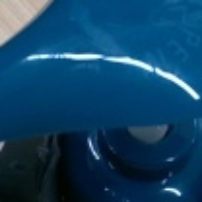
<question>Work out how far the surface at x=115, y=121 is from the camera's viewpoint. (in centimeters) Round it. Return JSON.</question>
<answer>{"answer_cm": 6}</answer>
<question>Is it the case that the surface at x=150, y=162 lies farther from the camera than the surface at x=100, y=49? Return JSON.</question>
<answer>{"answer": true}</answer>
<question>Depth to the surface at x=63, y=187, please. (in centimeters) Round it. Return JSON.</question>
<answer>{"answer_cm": 9}</answer>
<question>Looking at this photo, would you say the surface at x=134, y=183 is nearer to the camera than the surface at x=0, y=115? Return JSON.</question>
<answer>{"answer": false}</answer>
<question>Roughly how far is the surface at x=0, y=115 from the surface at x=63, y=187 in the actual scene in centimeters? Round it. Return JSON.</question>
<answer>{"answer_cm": 3}</answer>
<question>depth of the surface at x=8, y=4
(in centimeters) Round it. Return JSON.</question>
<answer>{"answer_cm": 31}</answer>
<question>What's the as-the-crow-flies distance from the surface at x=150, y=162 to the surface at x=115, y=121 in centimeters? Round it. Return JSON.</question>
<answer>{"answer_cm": 2}</answer>
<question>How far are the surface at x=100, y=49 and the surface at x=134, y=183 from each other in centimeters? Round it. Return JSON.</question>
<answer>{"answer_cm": 3}</answer>
